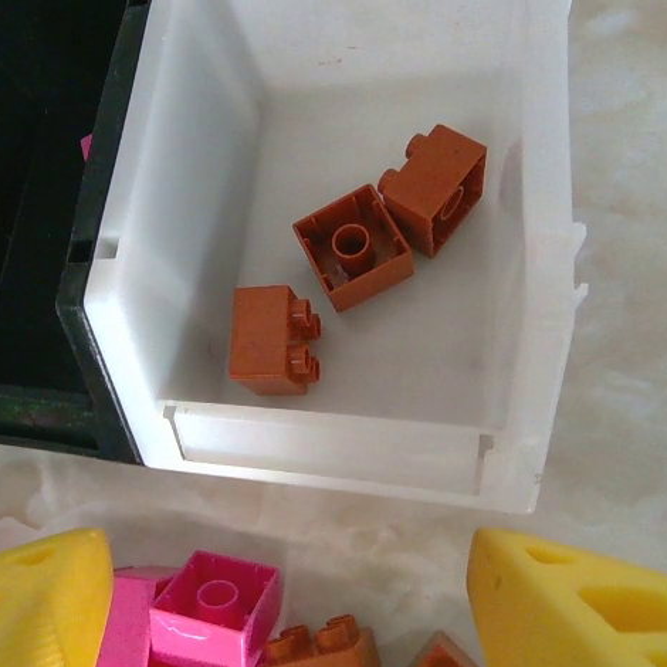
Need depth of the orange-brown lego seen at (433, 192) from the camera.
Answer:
18.1 cm
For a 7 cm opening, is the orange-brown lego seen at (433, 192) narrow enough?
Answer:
yes
